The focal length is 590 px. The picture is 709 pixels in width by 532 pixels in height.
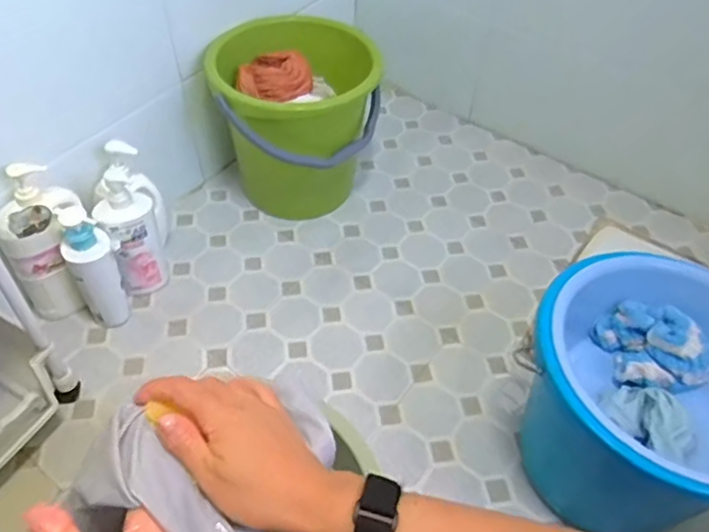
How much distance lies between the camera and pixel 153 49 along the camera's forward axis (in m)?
1.015

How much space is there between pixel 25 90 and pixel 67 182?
0.161 meters

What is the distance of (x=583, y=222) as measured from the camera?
126.4 centimetres

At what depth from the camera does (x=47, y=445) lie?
0.910 meters

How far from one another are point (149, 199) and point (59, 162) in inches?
6.33

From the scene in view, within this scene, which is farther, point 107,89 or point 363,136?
point 363,136

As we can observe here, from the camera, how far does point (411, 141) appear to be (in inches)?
55.86

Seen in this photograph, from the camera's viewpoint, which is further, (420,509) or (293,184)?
(293,184)

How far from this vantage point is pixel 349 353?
1052 millimetres

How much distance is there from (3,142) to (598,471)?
3.301 feet

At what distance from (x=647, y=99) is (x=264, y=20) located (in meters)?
0.988

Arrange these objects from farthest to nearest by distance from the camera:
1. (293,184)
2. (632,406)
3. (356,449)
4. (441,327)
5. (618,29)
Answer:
(618,29), (293,184), (441,327), (632,406), (356,449)

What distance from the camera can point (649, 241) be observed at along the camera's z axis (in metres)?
1.268

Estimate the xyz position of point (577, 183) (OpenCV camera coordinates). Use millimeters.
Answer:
(505, -190, 1337)

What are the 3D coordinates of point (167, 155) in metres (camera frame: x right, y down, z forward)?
(-0.374, -0.222, 1.166)

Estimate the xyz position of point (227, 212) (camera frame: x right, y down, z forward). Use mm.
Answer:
(-269, -117, 1248)

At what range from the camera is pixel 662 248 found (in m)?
1.259

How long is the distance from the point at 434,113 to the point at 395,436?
84.3 centimetres

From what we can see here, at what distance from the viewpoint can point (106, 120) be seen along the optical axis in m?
1.023

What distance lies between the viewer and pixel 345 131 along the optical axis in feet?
3.645

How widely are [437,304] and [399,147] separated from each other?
0.455 metres

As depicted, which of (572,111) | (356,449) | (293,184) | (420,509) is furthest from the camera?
(572,111)

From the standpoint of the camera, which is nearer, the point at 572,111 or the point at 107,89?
the point at 107,89
